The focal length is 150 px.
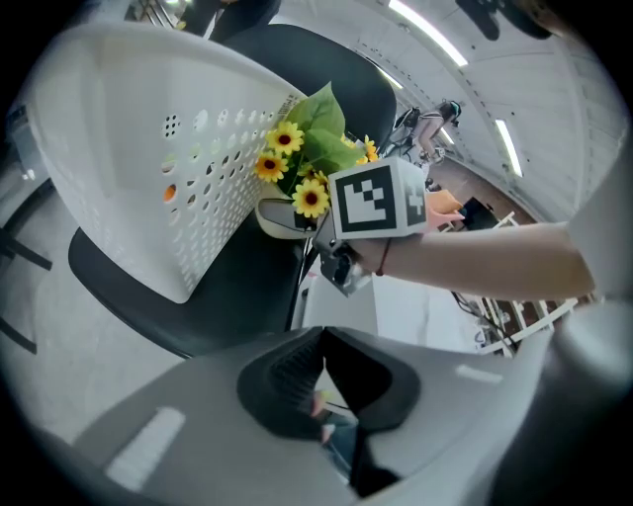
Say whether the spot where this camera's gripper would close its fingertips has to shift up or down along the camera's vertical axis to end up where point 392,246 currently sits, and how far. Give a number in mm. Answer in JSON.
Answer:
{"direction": "up", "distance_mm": 61}

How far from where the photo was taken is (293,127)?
11.5 centimetres

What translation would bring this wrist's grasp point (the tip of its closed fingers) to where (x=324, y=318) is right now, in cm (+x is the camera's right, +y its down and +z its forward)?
(0.4, 14.6, 32.2)

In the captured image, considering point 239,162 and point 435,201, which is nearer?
point 239,162

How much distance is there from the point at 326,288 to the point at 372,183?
1.441 ft

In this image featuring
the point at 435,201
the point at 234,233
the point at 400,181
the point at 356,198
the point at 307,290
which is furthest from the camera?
the point at 435,201

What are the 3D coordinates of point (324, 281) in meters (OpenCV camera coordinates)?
(0.015, 0.106, 0.556)

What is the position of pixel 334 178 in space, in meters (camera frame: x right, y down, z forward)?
(0.013, -0.071, 0.132)

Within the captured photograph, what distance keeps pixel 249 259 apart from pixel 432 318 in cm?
54.5

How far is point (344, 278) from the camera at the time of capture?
195mm

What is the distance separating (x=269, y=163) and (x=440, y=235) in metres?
0.198

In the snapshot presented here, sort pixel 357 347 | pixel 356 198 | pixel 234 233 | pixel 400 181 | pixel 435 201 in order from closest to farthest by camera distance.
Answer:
pixel 357 347 < pixel 400 181 < pixel 356 198 < pixel 234 233 < pixel 435 201

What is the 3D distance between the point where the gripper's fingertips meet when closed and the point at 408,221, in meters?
0.103

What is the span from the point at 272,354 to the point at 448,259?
0.173 meters

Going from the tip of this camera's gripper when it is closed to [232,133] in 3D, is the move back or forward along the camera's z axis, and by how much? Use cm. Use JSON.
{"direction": "back", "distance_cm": 4.0}

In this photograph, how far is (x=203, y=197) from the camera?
0.276 ft

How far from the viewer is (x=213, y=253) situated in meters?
0.167

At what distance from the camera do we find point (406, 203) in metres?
0.110

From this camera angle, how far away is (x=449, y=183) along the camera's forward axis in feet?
12.696

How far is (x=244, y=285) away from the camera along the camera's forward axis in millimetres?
192

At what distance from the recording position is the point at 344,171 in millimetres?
126

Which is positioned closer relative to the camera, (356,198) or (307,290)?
(356,198)

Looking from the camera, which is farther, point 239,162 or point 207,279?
point 207,279

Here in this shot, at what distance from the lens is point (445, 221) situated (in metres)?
1.471

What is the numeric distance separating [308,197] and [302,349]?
0.134m

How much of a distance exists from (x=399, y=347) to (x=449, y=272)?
0.113m

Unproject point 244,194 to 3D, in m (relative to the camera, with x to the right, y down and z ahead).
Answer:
(-0.096, -0.075, 0.170)
